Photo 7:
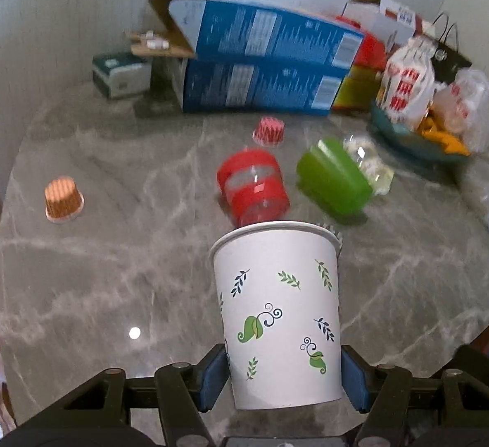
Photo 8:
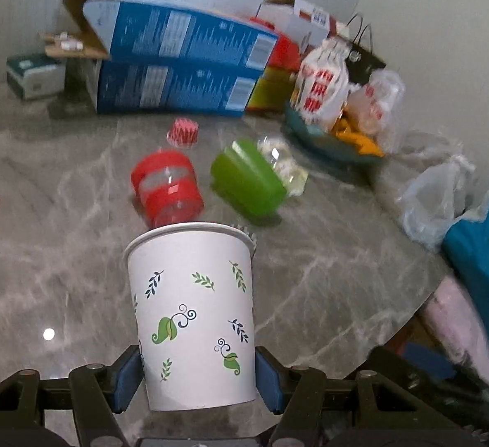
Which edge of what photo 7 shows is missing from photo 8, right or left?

Left.

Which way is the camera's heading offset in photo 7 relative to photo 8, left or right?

Left.

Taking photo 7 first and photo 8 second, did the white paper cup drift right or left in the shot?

Left.

